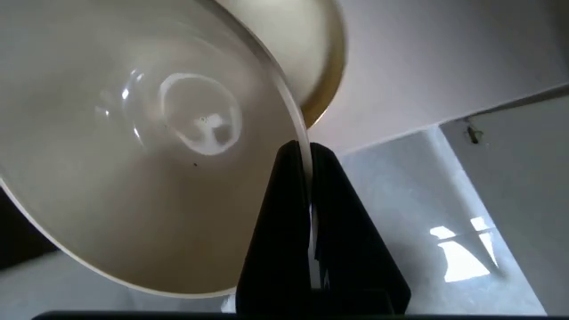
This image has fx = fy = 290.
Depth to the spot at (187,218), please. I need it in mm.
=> Somewhere near 192mm.
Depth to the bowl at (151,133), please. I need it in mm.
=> Somewhere near 198mm.
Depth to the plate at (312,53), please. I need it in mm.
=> Somewhere near 215mm.
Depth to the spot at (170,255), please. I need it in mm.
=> Somewhere near 181mm.
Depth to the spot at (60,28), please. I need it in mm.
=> Somewhere near 143mm.
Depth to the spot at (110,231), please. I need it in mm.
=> Somewhere near 180mm.
